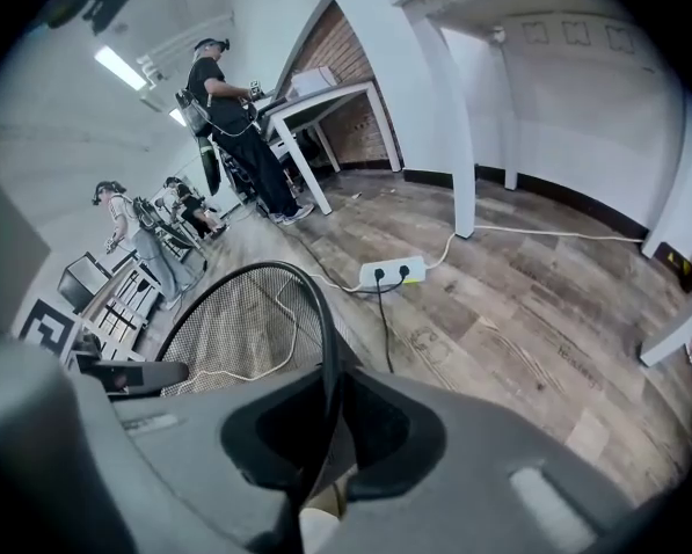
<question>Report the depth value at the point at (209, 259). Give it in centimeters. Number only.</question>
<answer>198.9</answer>
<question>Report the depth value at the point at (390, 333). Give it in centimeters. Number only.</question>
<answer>47.2</answer>
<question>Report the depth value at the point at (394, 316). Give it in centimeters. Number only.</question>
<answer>49.8</answer>
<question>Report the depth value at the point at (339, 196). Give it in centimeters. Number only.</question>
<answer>139.8</answer>
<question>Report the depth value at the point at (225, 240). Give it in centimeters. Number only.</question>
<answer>225.9</answer>
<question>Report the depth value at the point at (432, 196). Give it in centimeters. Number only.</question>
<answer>85.0</answer>
